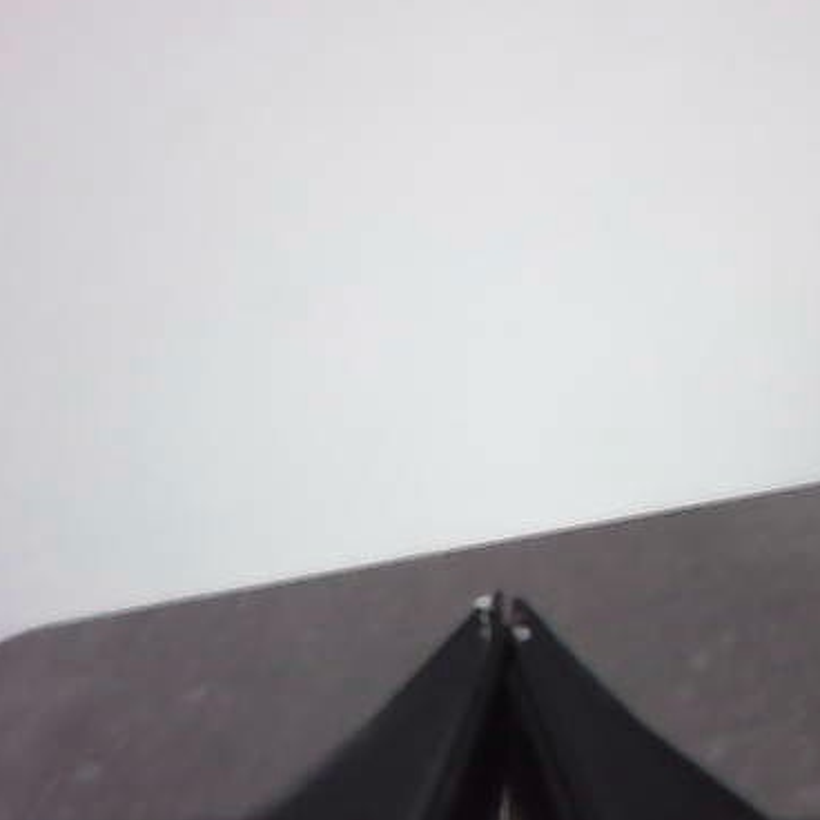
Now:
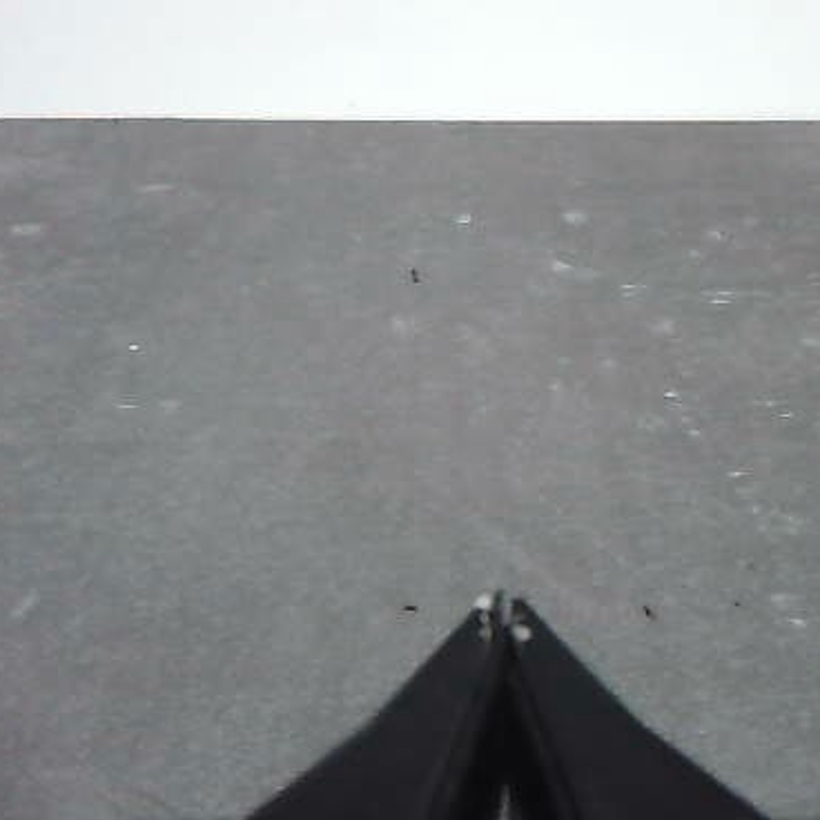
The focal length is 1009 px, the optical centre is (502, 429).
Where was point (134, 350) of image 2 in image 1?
out of view
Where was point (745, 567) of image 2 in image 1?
out of view
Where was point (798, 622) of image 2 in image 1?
out of view
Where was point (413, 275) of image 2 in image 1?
hidden
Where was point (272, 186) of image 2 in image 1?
[298, 669]
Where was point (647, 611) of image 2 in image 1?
out of view
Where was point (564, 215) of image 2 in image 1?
hidden
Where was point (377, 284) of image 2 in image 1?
hidden
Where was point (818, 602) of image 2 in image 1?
out of view
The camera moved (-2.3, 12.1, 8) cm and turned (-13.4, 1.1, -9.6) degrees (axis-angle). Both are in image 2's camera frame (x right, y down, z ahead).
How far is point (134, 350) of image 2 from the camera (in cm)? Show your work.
In image 1: out of view, so can't triangulate
Depth by eye ≈ 43.5 cm
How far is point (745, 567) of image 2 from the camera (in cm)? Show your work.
In image 1: out of view, so can't triangulate
Depth by eye ≈ 32.5 cm
